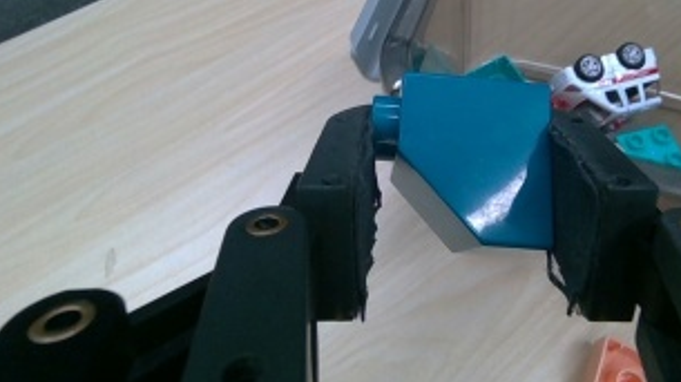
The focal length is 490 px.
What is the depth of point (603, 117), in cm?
28.7
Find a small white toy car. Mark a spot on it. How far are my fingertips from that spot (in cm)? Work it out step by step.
Where the fingertips would meet: pixel (453, 155), depth: about 11.4 cm
Small white toy car: pixel (608, 86), depth: about 27.8 cm
Ahead = object depth - fingertip depth = 27.8 - 11.4 = 16.4 cm
Right of the fingertips: about 10.3 cm
Down from the fingertips: about -2.9 cm
Straight-line distance = sqrt(ahead^2 + right^2 + down^2) = sqrt(16.4^2 + 10.3^2 + (-2.9)^2) = 19.6 cm
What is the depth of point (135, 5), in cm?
38.6
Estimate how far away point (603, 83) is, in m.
0.279
